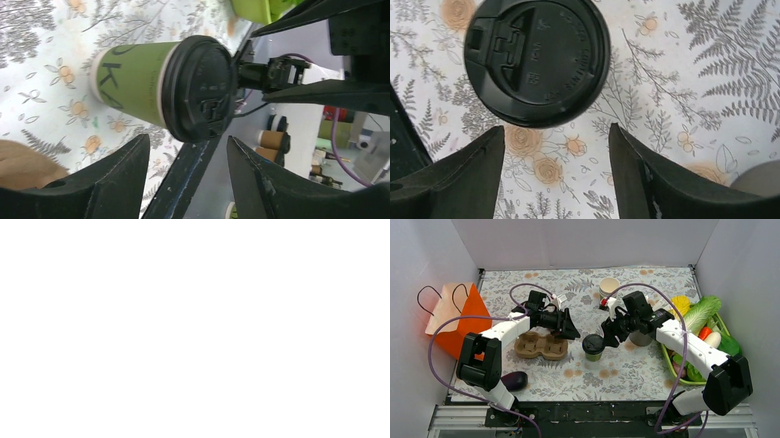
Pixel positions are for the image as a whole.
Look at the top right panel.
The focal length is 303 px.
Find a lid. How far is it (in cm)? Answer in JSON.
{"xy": [537, 53], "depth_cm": 17.6}
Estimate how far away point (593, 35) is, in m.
0.17
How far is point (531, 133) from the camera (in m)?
0.30
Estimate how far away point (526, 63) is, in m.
0.18
